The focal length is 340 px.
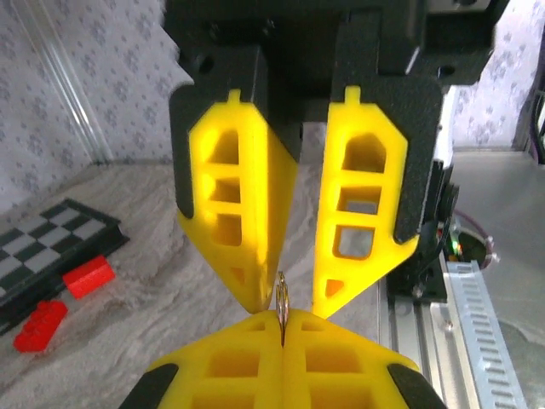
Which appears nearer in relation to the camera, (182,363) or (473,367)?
(182,363)

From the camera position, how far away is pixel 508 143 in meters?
0.67

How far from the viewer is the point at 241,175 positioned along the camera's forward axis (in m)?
0.10

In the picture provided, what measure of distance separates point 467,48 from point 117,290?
1.685ft

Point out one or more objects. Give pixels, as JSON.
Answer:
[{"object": "thin metal keyring", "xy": [282, 298]}]

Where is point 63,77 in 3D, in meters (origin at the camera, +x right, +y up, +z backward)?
(-0.510, 0.304, -0.789)

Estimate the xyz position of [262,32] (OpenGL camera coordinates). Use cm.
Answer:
(-0.4, 4.7, -9.1)

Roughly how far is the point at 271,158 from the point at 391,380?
0.07m

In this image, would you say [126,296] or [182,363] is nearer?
[182,363]

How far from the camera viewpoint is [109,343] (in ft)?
1.36

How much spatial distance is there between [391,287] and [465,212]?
0.21 metres

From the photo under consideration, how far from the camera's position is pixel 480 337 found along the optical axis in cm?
36.1

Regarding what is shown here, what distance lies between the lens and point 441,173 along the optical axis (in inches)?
14.13

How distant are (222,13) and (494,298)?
17.58 inches

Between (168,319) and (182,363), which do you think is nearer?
(182,363)

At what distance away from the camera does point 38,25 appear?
28.62 inches

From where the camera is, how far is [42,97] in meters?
0.76

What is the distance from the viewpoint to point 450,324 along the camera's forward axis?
37.7 centimetres
